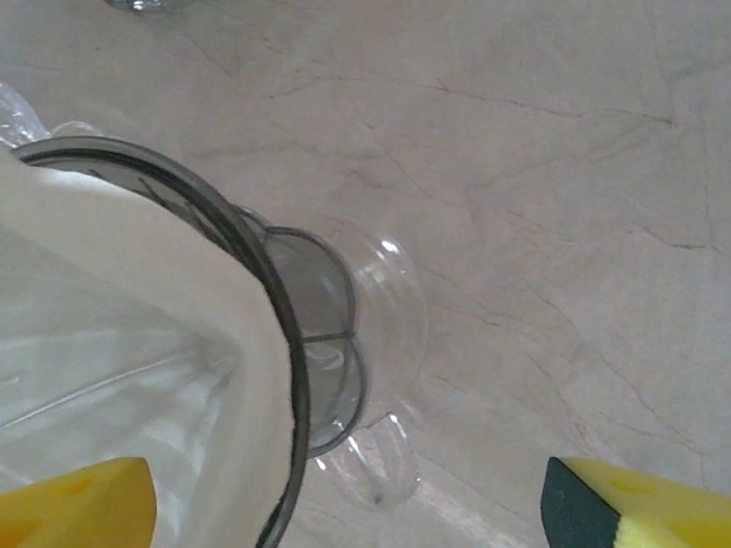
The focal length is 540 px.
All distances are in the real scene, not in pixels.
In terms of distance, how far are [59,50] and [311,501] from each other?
0.964 ft

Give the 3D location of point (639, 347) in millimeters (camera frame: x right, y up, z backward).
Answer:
(120, -32, -241)

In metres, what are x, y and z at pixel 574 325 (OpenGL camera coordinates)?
(0.094, -0.023, -0.247)

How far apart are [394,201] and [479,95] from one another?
0.063m

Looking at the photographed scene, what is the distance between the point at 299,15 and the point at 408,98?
72 mm

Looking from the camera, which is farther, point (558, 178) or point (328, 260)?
point (328, 260)

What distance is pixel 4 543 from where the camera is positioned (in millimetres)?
68

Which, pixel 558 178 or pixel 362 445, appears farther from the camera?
pixel 362 445

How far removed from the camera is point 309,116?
0.274 metres

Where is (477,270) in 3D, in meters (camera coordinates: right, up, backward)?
(0.052, 0.002, -0.257)

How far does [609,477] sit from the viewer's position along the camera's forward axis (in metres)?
0.082

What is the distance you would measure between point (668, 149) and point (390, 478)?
0.648 feet

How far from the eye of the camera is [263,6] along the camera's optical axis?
279 mm

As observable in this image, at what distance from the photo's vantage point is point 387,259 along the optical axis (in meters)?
0.267

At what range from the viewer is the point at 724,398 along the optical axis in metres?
0.234

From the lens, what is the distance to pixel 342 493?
275 millimetres

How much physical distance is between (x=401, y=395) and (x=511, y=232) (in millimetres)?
95

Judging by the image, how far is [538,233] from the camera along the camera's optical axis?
0.250 metres

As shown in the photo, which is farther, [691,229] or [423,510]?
[423,510]

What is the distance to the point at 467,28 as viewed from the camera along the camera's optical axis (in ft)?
0.838

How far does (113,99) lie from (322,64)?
0.125 metres
